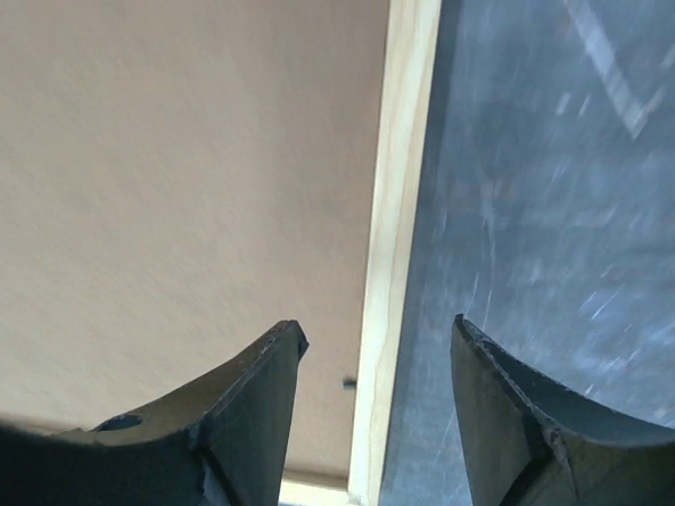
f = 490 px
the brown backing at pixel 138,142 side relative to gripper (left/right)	left
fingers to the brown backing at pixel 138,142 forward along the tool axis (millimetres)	74
